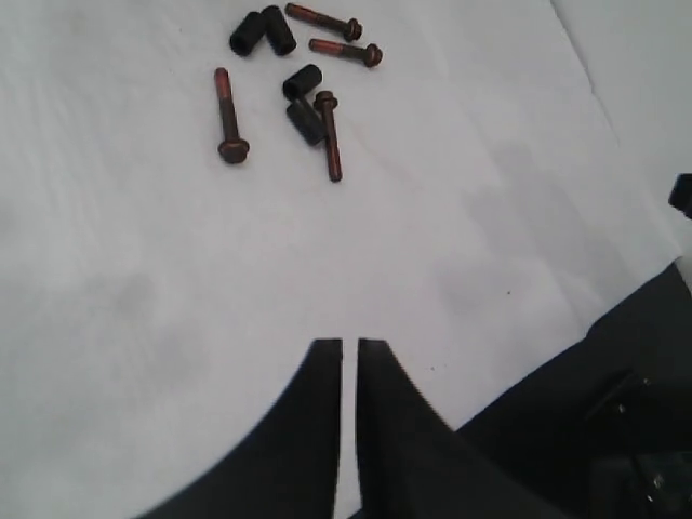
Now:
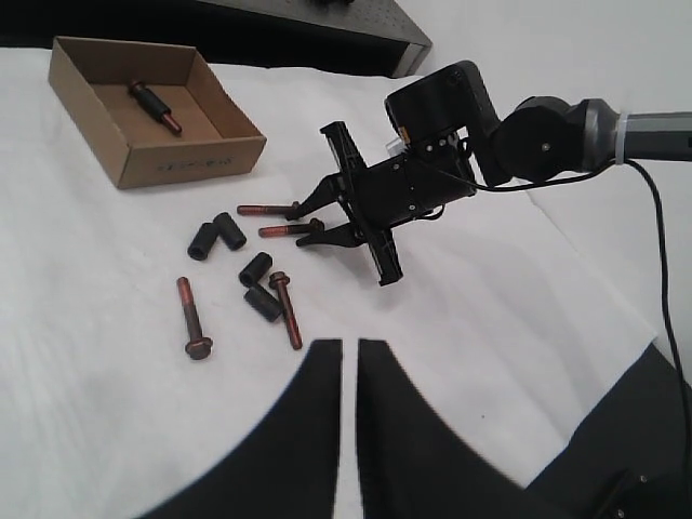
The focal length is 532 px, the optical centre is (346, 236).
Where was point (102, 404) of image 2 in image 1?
[123, 184]
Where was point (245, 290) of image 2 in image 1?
[288, 103]
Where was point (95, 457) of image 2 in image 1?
[112, 238]
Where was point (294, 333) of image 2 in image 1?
[335, 164]
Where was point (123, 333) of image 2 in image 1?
[151, 114]
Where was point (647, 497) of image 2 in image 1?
[651, 399]
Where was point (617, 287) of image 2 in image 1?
[656, 199]
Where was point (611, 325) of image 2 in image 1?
[642, 235]
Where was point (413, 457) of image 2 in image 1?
on the gripper
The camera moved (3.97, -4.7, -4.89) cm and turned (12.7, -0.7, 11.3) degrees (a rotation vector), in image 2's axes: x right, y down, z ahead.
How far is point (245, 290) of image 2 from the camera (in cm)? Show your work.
Match in image 1: (288, 103)
Lens distortion: small
Without the rotation = (288, 103) rotated by (-12.7, 0.7, -11.3) degrees = (283, 236)
Disparity in y = 236 - 290 = -54 px
Pixels from centre = 236 - 236 = 0 px
Depth = (focal length * move down - pixels from centre * move ahead) / disparity = (532 * (-4.7) - 0 * (-4.89)) / (-54) = (-2500.4 - 0) / (-54) = -2500.4 / (-54) = 46.3 cm
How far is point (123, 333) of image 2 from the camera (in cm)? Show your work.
Match in image 1: (151, 114)
Lens distortion: small
Without the rotation = (151, 114) rotated by (-12.7, 0.7, -11.3) degrees = (153, 272)
Disparity in y = 272 - 333 = -61 px
Pixels from centre = 272 - 236 = 36 px
Depth = (focal length * move down - pixels from centre * move ahead) / disparity = (532 * (-4.7) - 36 * (-4.89)) / (-61) = (-2500.4 - (-176.04)) / (-61) = -2324.36 / (-61) = 38.1 cm
